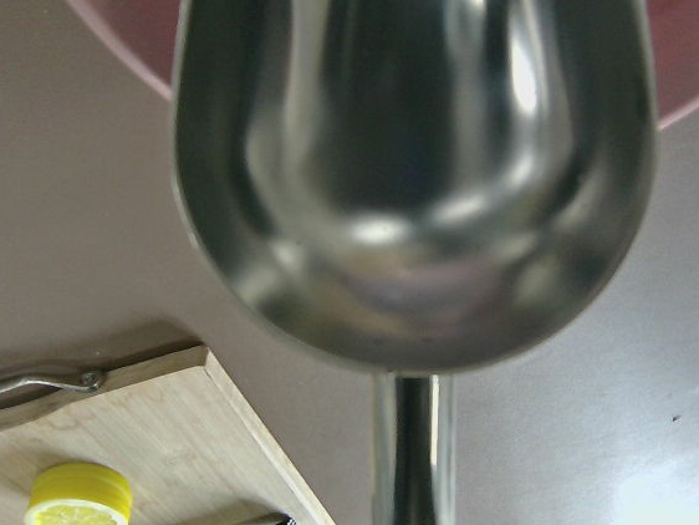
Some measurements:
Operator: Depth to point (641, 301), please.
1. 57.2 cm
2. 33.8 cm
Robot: 2.
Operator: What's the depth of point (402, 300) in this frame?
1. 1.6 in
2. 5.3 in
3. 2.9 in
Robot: 2.
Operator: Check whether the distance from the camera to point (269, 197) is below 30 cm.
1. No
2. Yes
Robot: 2.
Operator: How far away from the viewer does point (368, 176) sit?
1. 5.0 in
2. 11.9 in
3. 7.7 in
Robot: 1.
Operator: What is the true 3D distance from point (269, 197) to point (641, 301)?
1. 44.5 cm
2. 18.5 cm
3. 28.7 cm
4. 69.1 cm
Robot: 3.
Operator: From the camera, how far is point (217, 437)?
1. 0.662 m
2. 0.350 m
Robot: 2.
